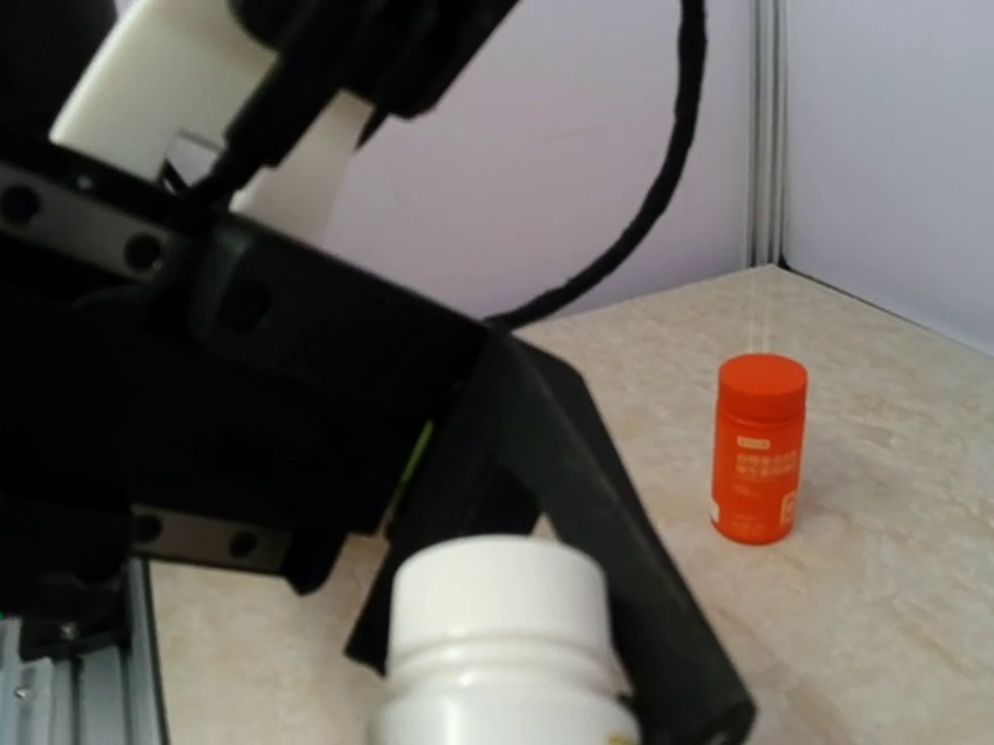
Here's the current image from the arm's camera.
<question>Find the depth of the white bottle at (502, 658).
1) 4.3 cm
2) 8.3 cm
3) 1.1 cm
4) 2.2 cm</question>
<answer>2</answer>
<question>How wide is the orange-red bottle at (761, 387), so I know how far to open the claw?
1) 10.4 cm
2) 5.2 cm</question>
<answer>2</answer>
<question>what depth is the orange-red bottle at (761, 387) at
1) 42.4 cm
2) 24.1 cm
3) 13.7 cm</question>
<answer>1</answer>
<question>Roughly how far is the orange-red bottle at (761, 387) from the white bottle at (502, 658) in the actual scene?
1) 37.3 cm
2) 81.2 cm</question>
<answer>1</answer>
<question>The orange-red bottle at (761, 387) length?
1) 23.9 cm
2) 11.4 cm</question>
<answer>2</answer>
